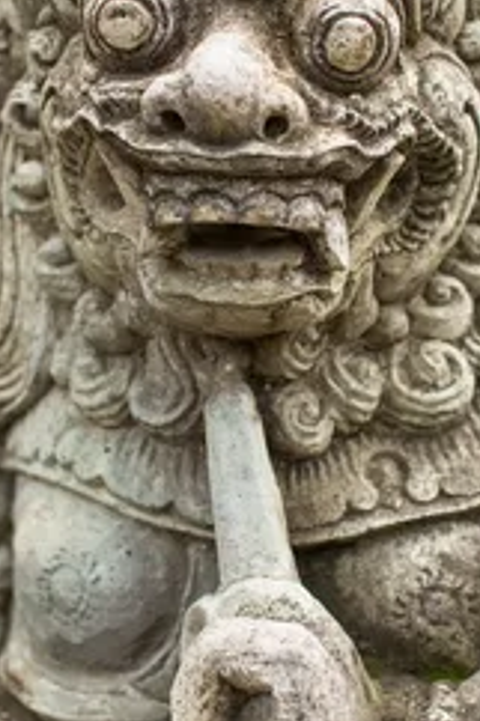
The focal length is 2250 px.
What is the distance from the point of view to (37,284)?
6.24ft

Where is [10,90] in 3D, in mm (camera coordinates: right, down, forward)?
(-200, -234, 1952)

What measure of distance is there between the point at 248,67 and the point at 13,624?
61cm

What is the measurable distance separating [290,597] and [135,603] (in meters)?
0.26

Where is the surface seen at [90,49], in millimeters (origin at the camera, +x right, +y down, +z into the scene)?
(-110, -230, 1654)

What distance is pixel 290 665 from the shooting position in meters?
1.55

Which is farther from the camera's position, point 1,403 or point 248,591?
point 1,403

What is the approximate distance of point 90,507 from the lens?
185cm

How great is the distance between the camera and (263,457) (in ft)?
5.60

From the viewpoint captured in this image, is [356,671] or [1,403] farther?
[1,403]

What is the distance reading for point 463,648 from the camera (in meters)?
1.80

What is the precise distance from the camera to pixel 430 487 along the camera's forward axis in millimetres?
1782

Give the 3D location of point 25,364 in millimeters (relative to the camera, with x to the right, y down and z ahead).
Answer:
(-184, 4, 1927)

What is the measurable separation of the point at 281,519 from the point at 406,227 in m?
0.24

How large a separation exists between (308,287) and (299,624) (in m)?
0.24

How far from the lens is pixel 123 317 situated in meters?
1.80

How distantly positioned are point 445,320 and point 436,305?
14 mm

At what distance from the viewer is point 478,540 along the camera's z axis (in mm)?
1799

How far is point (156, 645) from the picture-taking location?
186 centimetres

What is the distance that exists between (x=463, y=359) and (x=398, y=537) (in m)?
0.15
